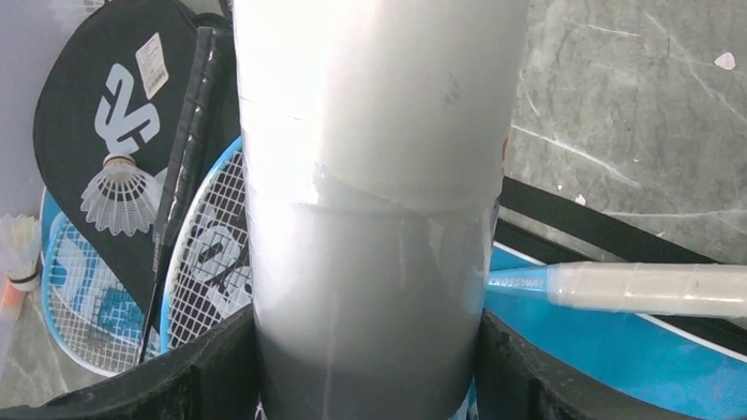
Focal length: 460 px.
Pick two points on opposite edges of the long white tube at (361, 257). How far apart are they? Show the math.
Physical size ~ 5.5 cm
Edge pixels: (252, 257), (490, 257)
Size in pixels = 490 - 252 = 238 px
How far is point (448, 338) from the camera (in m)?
0.109
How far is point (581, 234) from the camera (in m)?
0.273
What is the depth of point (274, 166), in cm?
9.3
